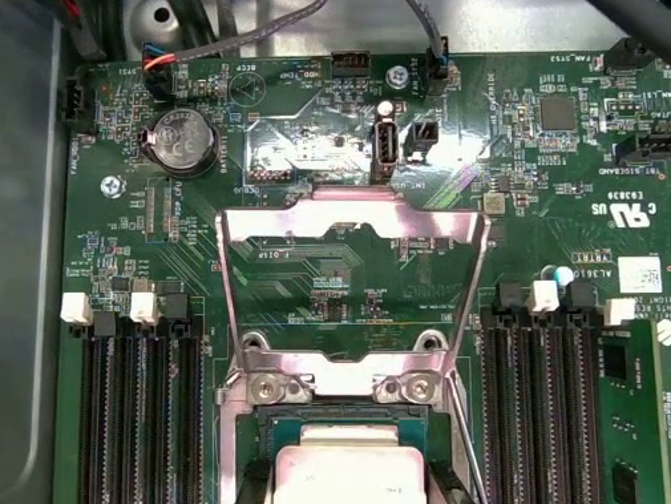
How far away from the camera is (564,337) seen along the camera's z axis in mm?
160

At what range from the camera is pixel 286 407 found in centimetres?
15.7

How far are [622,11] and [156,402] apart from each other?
151 mm

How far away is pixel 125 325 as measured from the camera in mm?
155

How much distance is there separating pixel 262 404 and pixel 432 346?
0.055 metres

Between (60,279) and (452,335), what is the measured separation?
127 mm

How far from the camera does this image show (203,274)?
16.7 cm

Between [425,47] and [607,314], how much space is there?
108mm

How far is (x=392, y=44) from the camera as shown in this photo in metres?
0.190

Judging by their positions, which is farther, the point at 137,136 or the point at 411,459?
the point at 137,136

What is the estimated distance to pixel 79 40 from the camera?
0.164 m

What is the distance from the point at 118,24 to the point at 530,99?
15.0cm

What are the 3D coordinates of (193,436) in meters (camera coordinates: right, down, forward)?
(-0.044, 0.057, 0.158)

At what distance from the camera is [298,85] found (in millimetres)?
175

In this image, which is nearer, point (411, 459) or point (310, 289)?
point (411, 459)

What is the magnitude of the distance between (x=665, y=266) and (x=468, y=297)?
63 millimetres

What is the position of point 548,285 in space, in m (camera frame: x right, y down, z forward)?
(0.060, 0.009, 0.150)

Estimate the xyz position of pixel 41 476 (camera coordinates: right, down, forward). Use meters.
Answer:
(-0.090, 0.069, 0.154)

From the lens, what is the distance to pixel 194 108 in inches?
6.84

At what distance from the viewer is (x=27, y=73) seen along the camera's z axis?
0.153 meters
